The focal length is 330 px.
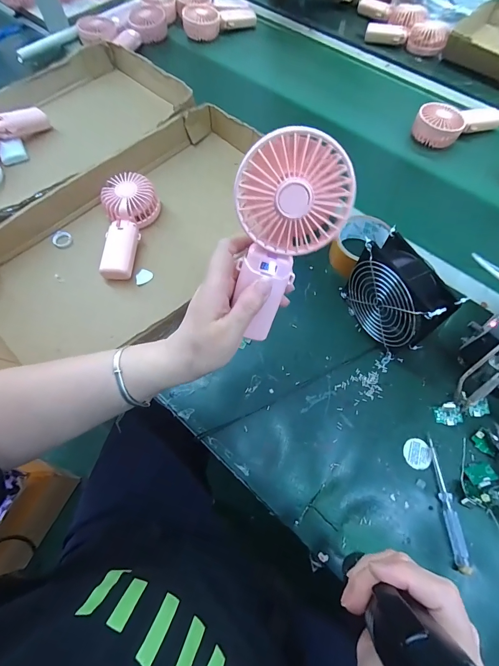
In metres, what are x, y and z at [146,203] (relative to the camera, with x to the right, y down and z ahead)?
(-0.162, -0.204, 0.518)

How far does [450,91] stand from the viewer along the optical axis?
70.2 cm

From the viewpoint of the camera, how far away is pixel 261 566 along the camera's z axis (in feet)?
1.501

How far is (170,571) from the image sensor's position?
28.5cm

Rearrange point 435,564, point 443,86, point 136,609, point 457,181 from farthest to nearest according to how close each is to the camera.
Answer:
point 443,86 → point 457,181 → point 435,564 → point 136,609

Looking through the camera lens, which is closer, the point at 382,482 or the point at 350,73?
the point at 382,482

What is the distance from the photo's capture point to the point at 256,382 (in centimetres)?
43.6

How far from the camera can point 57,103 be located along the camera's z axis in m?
0.658

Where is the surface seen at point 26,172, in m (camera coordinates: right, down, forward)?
(-0.418, -0.301, 0.616)

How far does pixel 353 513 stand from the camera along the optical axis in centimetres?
36.9

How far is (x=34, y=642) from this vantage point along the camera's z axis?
17.7 cm

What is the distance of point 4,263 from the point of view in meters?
0.494

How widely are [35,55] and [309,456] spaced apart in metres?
1.011

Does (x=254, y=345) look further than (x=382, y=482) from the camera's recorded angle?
Yes

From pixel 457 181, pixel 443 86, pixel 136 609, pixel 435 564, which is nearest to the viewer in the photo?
pixel 136 609

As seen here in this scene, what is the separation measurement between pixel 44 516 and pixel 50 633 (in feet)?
3.115

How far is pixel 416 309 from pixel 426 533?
0.248 m

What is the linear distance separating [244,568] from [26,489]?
616 millimetres

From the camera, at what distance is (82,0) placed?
812 millimetres

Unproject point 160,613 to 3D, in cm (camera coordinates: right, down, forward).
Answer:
(-6.2, 19.5, 22.9)

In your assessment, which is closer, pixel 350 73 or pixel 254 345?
pixel 254 345

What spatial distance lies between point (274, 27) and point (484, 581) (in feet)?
3.800

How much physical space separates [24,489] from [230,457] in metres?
0.652
